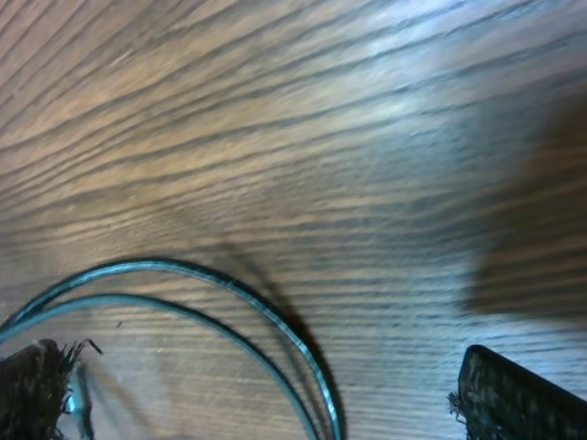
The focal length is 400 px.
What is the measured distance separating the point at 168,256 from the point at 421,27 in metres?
0.12

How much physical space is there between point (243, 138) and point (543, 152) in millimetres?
81

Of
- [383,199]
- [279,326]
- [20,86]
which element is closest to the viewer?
[383,199]

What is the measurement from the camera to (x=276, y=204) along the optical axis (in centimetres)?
12.9

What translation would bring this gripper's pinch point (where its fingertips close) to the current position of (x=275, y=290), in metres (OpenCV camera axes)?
(0.000, -0.010, 0.045)

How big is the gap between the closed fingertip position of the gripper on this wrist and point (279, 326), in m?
0.05

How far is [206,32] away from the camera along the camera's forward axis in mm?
121

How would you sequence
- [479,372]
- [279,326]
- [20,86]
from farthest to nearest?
[20,86], [279,326], [479,372]

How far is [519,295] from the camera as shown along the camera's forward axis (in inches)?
4.19

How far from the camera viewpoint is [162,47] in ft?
0.42

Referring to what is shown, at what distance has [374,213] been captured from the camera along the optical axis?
116 millimetres

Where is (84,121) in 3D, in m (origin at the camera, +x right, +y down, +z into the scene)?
(-0.084, -0.040, 0.155)

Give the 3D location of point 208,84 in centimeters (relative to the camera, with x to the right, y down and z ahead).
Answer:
(-2.7, -4.4, 12.6)

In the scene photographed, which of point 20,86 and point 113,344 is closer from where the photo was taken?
point 20,86

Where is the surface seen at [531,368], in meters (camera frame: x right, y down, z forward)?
(0.064, 0.040, 0.111)

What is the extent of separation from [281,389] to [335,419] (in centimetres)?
2.3

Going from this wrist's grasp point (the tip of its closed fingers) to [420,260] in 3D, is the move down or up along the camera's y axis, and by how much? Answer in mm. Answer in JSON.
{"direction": "up", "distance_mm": 23}

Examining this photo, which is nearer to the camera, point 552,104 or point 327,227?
point 552,104

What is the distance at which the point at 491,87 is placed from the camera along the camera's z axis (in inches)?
3.74

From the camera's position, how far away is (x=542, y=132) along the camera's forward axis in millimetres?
94

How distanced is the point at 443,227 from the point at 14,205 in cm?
20.4

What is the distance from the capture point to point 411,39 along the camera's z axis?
0.10m

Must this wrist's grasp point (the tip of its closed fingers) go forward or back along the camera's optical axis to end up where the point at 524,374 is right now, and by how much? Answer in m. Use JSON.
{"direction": "back", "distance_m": 0.017}

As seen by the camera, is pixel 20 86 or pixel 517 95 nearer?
pixel 517 95

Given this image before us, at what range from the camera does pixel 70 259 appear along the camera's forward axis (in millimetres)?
187

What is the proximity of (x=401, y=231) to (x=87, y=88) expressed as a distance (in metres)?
0.13

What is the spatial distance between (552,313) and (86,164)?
0.17 m
